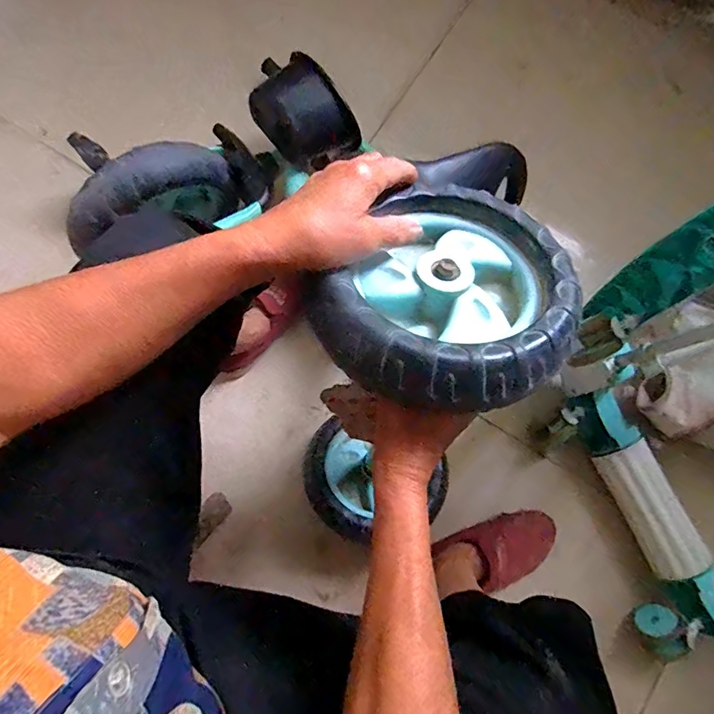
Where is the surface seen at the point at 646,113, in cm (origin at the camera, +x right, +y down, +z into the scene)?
(58.4, -49.2, 95.7)

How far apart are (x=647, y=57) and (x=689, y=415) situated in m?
0.743

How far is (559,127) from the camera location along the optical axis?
1071 millimetres

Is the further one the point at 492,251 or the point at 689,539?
the point at 689,539

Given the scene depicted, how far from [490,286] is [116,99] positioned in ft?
3.424

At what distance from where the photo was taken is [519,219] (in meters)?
0.360

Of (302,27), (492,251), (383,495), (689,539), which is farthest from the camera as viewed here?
(302,27)

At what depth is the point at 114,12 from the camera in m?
1.002

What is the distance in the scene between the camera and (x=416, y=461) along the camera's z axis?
13.16 inches

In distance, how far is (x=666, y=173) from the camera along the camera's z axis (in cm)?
94.7

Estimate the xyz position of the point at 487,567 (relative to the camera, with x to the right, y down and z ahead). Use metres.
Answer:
(0.177, 0.286, 0.642)

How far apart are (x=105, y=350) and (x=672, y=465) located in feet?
2.940

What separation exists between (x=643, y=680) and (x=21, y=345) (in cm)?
85.6

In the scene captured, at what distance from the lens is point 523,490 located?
2.382 ft

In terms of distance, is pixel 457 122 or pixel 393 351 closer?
pixel 393 351

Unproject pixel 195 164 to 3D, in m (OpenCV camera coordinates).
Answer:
(-0.205, -0.244, 0.603)

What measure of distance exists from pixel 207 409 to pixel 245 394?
0.200ft

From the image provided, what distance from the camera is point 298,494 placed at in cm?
72.6

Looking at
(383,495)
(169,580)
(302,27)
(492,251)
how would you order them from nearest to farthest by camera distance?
(383,495)
(492,251)
(169,580)
(302,27)

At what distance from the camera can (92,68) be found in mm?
1005

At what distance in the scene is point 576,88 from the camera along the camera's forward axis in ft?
3.375

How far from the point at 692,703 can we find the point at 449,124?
3.918 feet

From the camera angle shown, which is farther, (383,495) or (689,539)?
(689,539)
